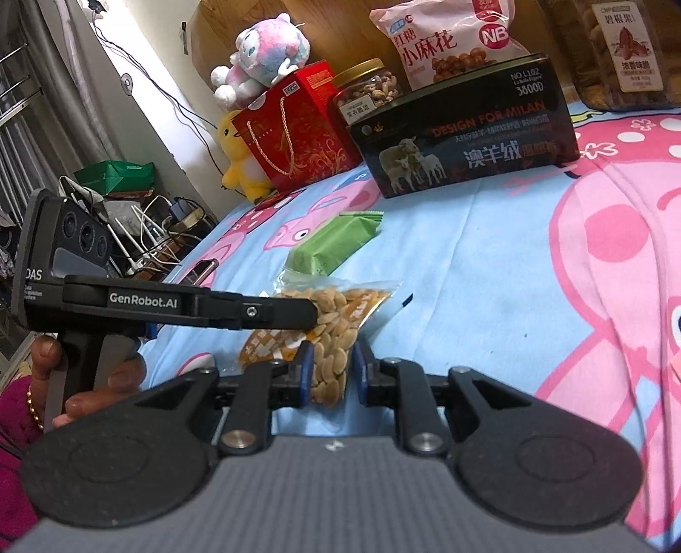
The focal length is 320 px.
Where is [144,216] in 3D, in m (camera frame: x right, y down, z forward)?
(-0.571, -0.175, 0.832)

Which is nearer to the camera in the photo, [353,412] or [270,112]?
[353,412]

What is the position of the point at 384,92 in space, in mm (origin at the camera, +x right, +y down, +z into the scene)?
(77, -273, 418)

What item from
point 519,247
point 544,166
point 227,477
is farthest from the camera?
point 544,166

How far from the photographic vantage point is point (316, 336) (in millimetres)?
161

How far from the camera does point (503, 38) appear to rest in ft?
0.926

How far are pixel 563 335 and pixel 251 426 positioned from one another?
4.83 inches

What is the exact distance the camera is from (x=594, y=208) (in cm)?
13.7

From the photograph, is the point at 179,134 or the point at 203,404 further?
the point at 179,134

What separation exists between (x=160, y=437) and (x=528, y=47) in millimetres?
541

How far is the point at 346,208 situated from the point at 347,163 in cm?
19.9

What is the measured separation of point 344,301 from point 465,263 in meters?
0.075

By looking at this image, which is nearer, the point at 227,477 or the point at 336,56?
the point at 227,477

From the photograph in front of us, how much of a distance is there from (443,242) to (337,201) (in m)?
0.214

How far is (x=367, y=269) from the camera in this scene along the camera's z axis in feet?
0.743

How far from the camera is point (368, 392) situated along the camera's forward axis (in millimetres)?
92

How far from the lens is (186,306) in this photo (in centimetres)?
13.8

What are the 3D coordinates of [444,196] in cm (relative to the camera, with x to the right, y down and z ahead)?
(9.6, -6.6, 25.4)

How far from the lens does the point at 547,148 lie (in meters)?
0.194

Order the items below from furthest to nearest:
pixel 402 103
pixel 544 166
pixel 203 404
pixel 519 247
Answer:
1. pixel 402 103
2. pixel 544 166
3. pixel 519 247
4. pixel 203 404

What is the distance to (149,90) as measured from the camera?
713 millimetres

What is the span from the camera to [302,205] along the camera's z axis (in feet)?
1.520

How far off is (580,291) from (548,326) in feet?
0.080
